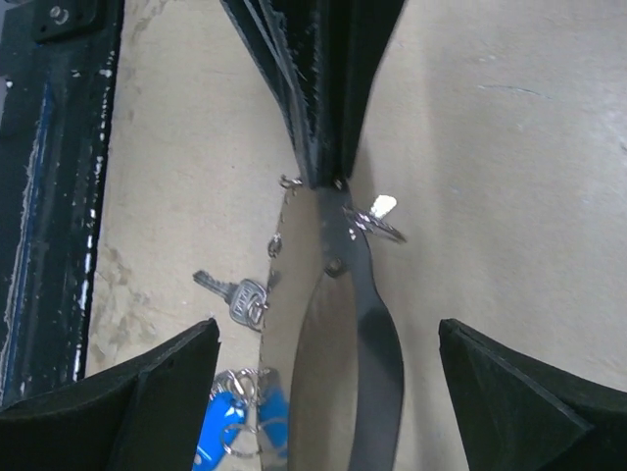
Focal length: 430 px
To keep clear of the silver key at <244, 294>, should the operator jog the gripper to the right or left, as seen in the camera image?
right
Which of the blue-headed key at <226, 412> or the silver key at <244, 294> leaves more empty space between itself and the top of the image?
the blue-headed key
If a tool sits on the right side of the blue-headed key at <226, 412> in the camera's view and pushes it sideways, will the blue-headed key at <226, 412> move away from the gripper?
yes
